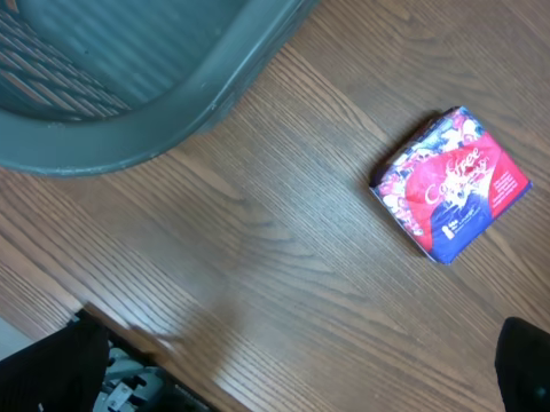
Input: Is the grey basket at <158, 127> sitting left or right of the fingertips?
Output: left
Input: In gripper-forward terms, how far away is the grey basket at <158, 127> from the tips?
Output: 4.3 inches
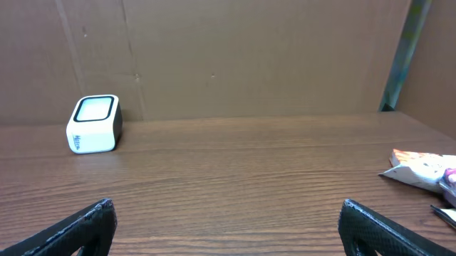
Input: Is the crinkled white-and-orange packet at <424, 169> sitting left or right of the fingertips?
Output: right
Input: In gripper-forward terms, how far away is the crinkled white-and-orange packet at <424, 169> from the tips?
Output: 9.0 inches
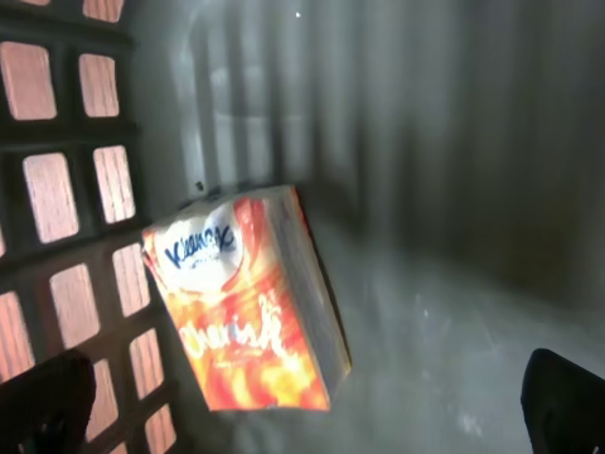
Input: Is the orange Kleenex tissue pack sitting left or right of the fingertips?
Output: left
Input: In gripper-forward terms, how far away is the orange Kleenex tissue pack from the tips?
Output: 1.4 inches
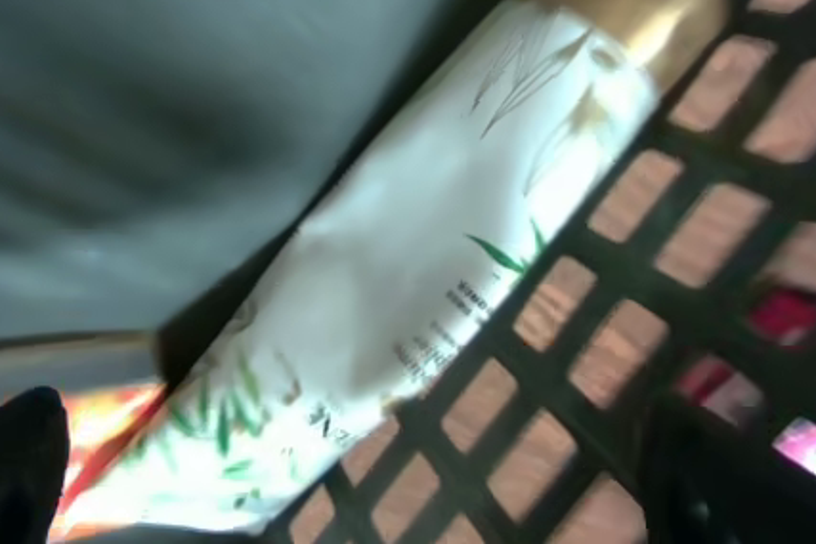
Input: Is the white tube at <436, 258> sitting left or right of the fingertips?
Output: right
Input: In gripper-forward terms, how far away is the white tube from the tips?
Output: 2.6 inches
